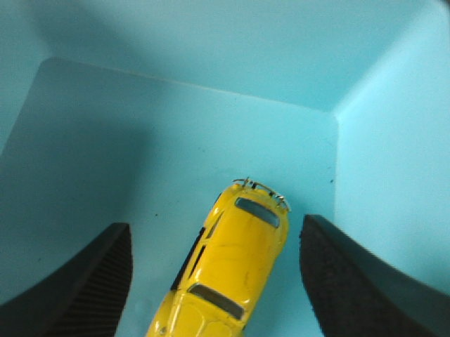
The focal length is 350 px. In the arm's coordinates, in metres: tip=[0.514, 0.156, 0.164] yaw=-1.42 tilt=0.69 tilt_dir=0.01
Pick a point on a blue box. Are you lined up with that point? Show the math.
Blue box: pixel (162, 126)
Where the gripper would land if it went straight down: (203, 259)
Gap right in the picture ≈ -0.029 m
Gap up in the picture ≈ 0.087 m
Picture right, in the arm's axes = (cos(yaw), sin(yaw)) = (cos(-1.42), sin(-1.42)) = (0.150, -0.989)
Picture up, in the arm's axes = (-sin(yaw), cos(yaw)) = (0.989, 0.150)
Move = gap right × picture right + gap up × picture up = -0.029 × (0.150, -0.989) + 0.087 × (0.989, 0.150) = (0.082, 0.042) m
Target = tip + move = (0.514, 0.156) + (0.082, 0.042) = (0.596, 0.198) m
Length of the move = √(0.082² + 0.042²) = 0.092 m
Lined up (within 0.02 m)? 0.092 ≥ 0.02, so no
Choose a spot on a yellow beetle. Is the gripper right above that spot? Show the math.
Yellow beetle: pixel (235, 260)
Where the gripper would land if it went straight down: (203, 259)
Gap right in the picture ≈ 0.017 m
Gap up in the picture ≈ -0.001 m
Picture right, in the arm's axes = (cos(yaw), sin(yaw)) = (cos(-1.42), sin(-1.42)) = (0.150, -0.989)
Picture up, in the arm's axes = (-sin(yaw), cos(yaw)) = (0.989, 0.150)
Move = gap right × picture right + gap up × picture up = 0.017 × (0.150, -0.989) + (-0.001) × (0.989, 0.150) = (0.002, -0.017) m
Target = tip + move = (0.514, 0.156) + (0.002, -0.017) = (0.516, 0.139) m
Length of the move = √(0.002² + (-0.017)²) = 0.017 m
Lined up (within 0.02 m)? 0.017 < 0.02, so yes
